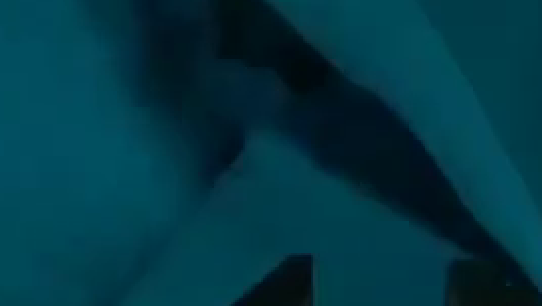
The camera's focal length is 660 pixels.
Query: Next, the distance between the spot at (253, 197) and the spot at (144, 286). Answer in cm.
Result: About 4.3 cm apart.
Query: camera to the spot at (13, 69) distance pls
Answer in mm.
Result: Somewhere near 179 mm.
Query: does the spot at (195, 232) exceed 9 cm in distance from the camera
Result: yes
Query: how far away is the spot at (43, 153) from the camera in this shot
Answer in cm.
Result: 18.5 cm.
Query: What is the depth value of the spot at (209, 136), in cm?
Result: Maybe 21.0 cm.
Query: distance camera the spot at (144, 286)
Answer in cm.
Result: The depth is 19.8 cm.
